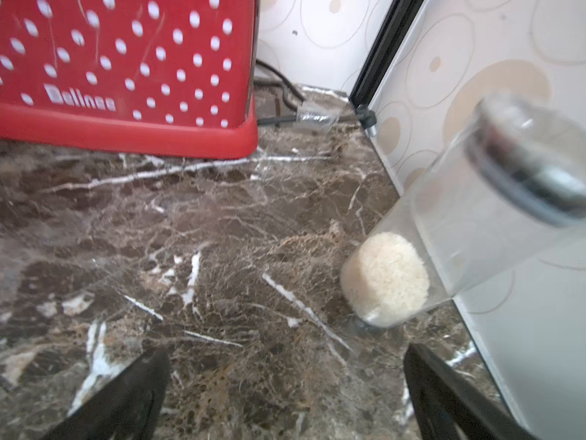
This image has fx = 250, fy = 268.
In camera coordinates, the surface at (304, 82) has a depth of 432 millimeters.
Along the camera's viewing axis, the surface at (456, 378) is 71 millimeters out.
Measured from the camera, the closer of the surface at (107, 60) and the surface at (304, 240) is the surface at (107, 60).
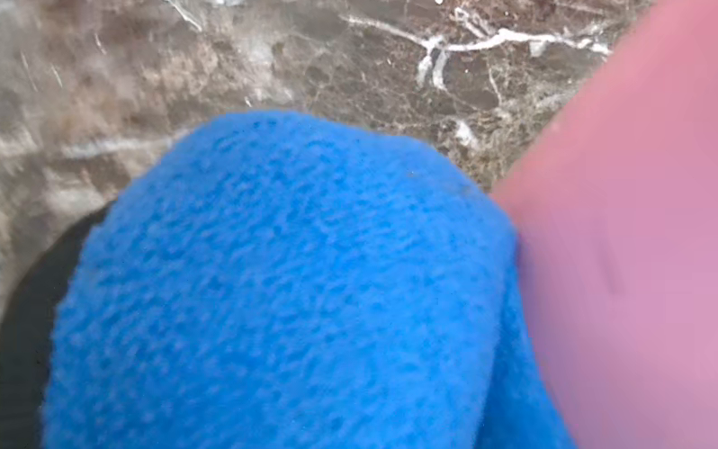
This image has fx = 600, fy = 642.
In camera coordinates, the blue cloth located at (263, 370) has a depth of 57 millimeters.
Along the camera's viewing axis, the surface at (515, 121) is 275 millimeters out.
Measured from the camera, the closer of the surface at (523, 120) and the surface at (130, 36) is the surface at (130, 36).
